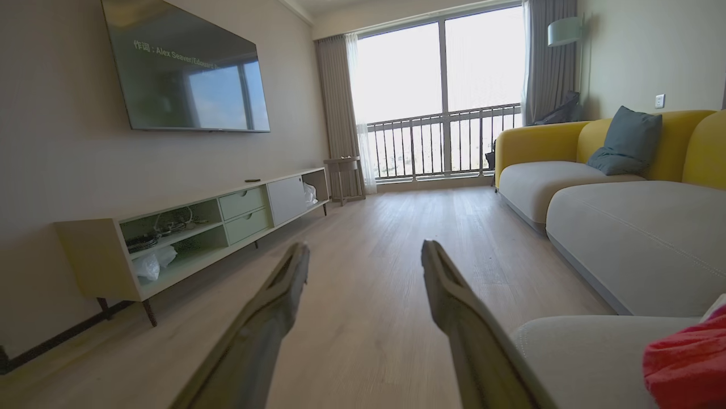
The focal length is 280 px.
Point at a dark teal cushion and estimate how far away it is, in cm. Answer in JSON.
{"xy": [627, 139], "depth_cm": 139.8}
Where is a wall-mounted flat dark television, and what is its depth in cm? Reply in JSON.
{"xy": [187, 68], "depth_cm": 161.7}
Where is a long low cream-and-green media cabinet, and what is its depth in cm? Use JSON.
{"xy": [227, 221], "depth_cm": 155.5}
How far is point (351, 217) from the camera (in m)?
2.574
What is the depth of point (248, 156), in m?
2.201
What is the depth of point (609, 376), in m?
0.317
